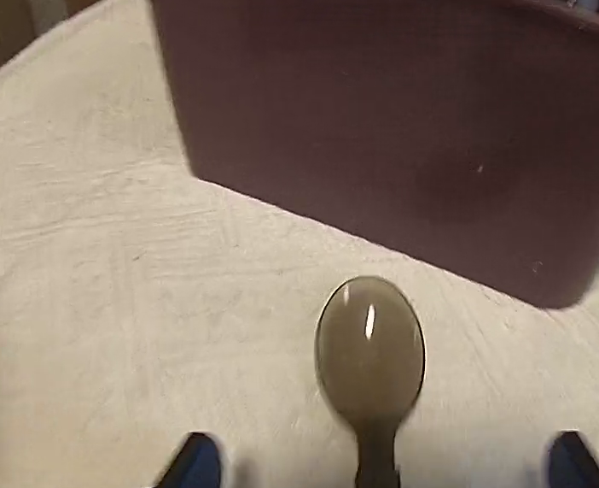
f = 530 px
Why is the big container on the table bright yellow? The big container isn't bright yellow; it's a dark brownish maroon.
Quick check: how far is the maroon caddy at (433, 129) from the dark spoon at (377, 402)? Roughly is fine. The vector from the maroon caddy at (433, 129) to the dark spoon at (377, 402) has a length of 8 cm.
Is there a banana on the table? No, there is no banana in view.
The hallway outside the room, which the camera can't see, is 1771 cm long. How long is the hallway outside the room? 1771 cm
Can you see whether the maroon caddy at (433, 129) or the point at (243, 65) is farther from the camera? For the maroon caddy at (433, 129) versus the point at (243, 65), the deeper object is the point at (243, 65).
Depth of the dark spoon at (377, 402) from the viewer? Roughly is fine. The estimated depth of the dark spoon at (377, 402) from the camera is 14 cm.
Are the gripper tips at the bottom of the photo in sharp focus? No, the gripper tips look blurry.
